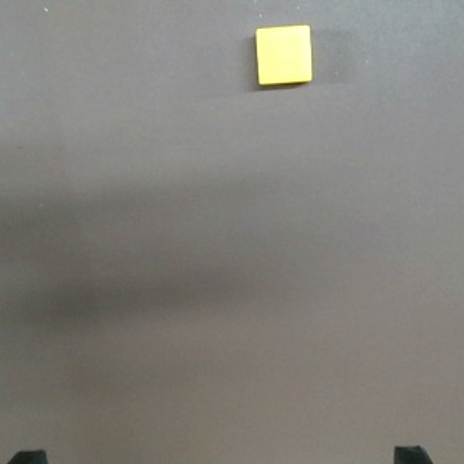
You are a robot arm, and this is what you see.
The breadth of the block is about 5 cm.
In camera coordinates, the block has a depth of 55 cm.
